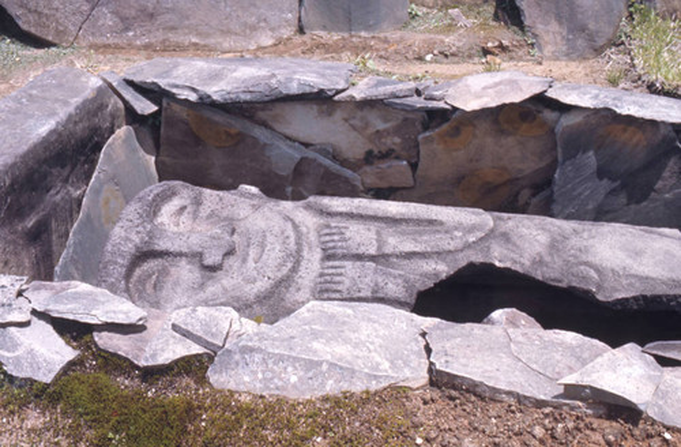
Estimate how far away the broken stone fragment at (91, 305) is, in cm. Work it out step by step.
Opposite edges: (23, 291), (146, 316)
Real size ≈ 39.0 cm
Size in the image = √((146 − 23)² + (316 − 291)²) = 126 px
Focal length ≈ 640 px
Distance from the camera = focal length × real size ÷ size in the image = 640 × 39.0 ÷ 126 = 198.1 cm
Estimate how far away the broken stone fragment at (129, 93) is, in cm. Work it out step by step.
Opposite edges: (100, 72), (152, 113)
Real size ≈ 34.3 cm
Size in the image = √((152 − 100)² + (113 − 72)²) = 66 px
Distance from the camera = focal length × real size ÷ size in the image = 640 × 34.3 ÷ 66 = 332.6 cm
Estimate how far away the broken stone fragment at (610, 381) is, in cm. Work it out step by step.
Opposite edges: (560, 380), (651, 399)
Real size ≈ 24.5 cm
Size in the image = √((651 − 560)² + (399 − 380)²) = 93 px
Distance from the camera = focal length × real size ÷ size in the image = 640 × 24.5 ÷ 93 = 168.6 cm
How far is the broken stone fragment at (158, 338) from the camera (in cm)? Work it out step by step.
Opposite edges: (93, 333), (210, 352)
Real size ≈ 35.0 cm
Size in the image = √((210 − 93)² + (352 − 333)²) = 119 px
Distance from the camera = focal length × real size ÷ size in the image = 640 × 35.0 ÷ 119 = 188.2 cm
